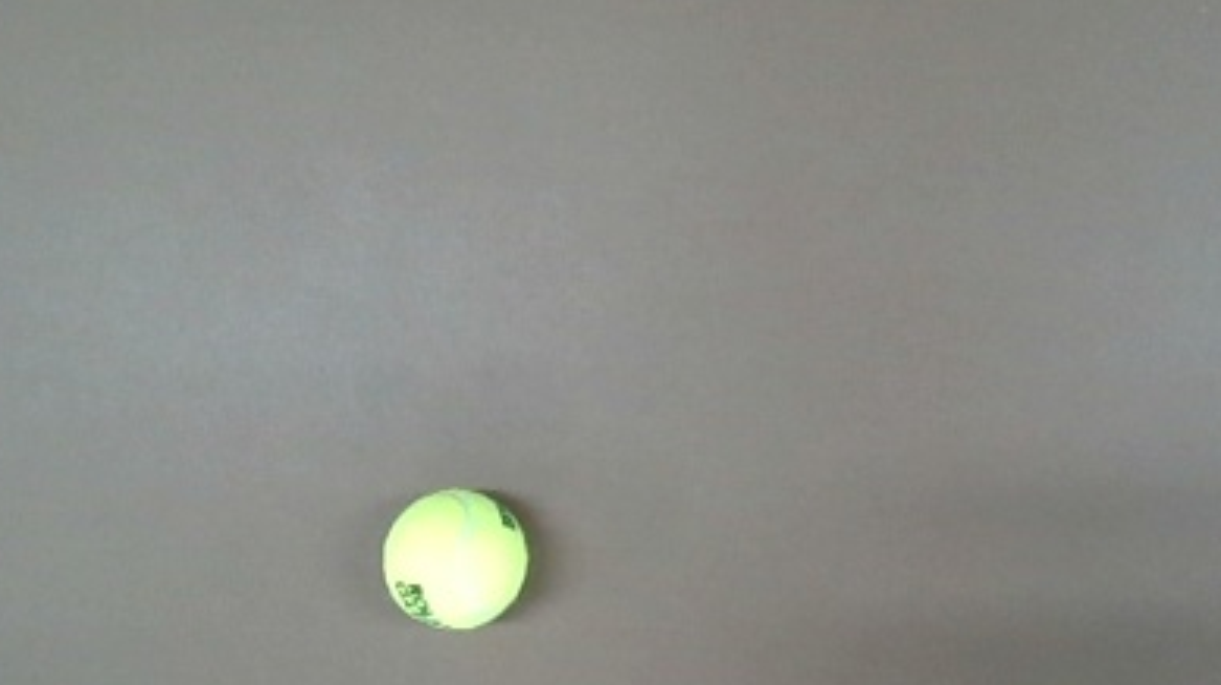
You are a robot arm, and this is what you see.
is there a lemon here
No.
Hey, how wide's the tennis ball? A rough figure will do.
Roughly 0.07 m.
